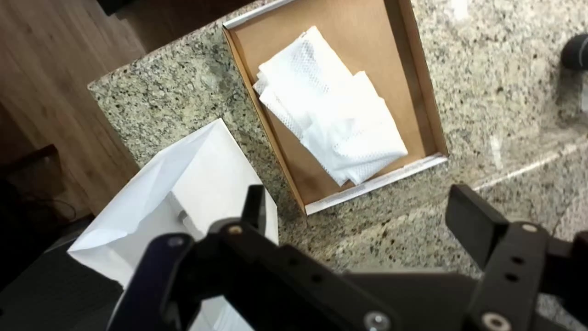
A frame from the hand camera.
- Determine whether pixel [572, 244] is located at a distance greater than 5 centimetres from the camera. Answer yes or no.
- Yes.
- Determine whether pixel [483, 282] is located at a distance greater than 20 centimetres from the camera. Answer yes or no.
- No.
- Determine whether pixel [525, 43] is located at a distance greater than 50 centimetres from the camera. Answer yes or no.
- Yes.
